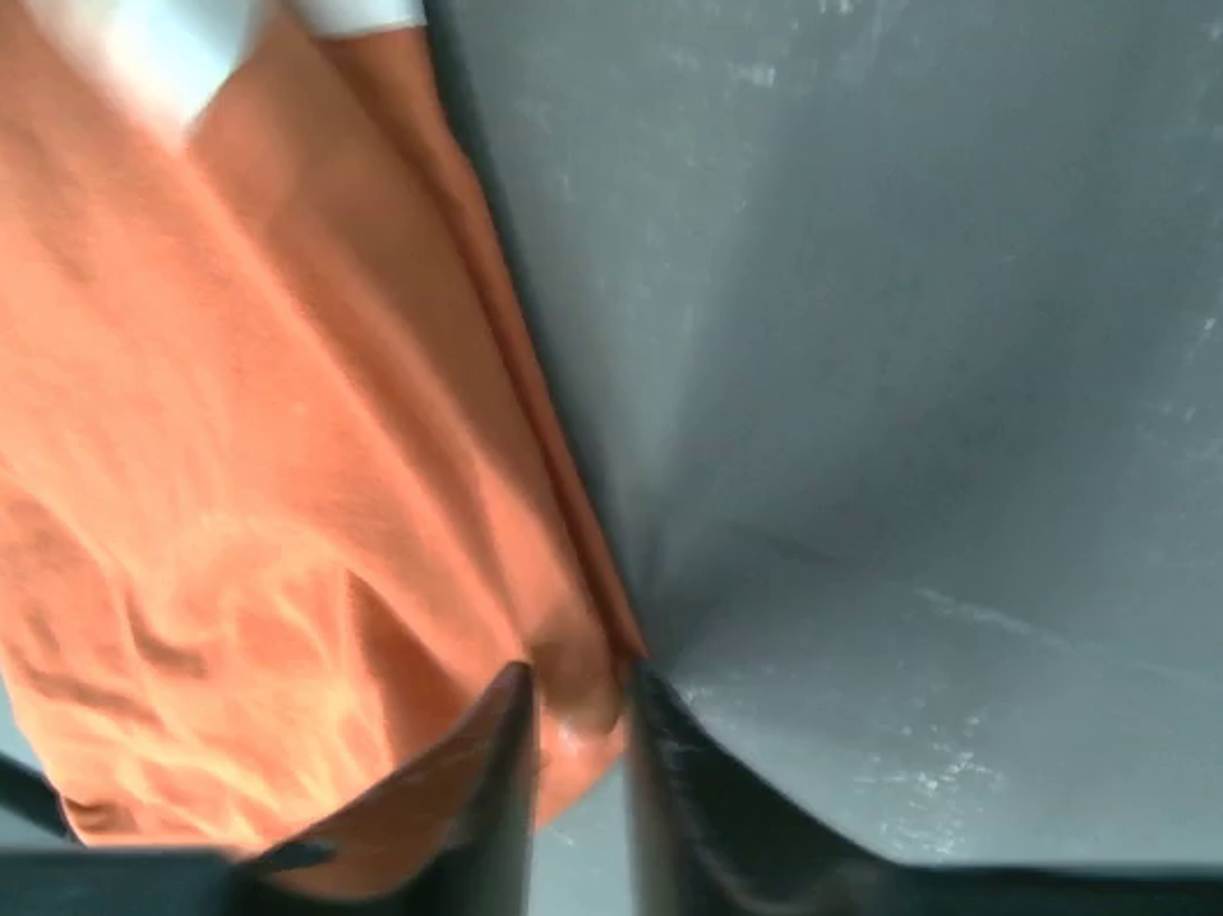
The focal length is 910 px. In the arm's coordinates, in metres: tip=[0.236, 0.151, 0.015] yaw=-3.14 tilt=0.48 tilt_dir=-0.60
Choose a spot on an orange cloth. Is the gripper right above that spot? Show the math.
Orange cloth: pixel (206, 398)
Going straight down, the gripper lands at: (587, 670)
Gap right in the image: about -0.068 m
Gap up in the image: about 0.037 m
Image right, in the arm's axes = (cos(yaw), sin(yaw)) = (cos(-3.14), sin(-3.14)) = (-1.000, -0.002)
Image up, in the arm's axes = (-sin(yaw), cos(yaw)) = (0.002, -1.000)
Move = gap right * image right + gap up * image up = -0.068 * (-1.000, -0.002) + 0.037 * (0.002, -1.000) = (0.068, -0.037) m
Goal = tip + move = (0.236, 0.151) + (0.068, -0.037) = (0.304, 0.114) m
Distance to move = sqrt(0.068^2 + (-0.037)^2) = 0.077 m
Lined up (within 0.02 m)? 0.077 >= 0.02, so no
